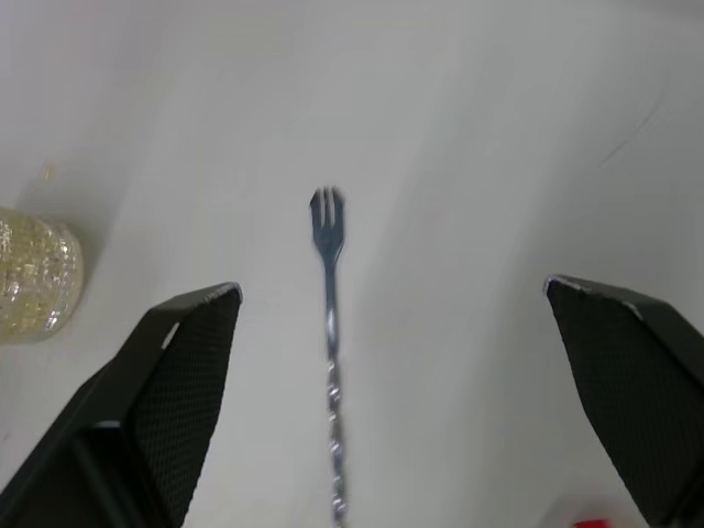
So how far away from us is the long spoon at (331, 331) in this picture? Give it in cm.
17.5 centimetres.
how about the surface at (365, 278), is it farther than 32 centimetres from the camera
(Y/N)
N.
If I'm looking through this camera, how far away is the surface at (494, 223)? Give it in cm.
16.4 centimetres.
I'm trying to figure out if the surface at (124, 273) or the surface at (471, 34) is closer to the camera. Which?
The surface at (471, 34).
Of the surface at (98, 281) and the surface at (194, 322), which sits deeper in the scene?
The surface at (98, 281).
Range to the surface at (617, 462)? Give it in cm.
7.5 centimetres.
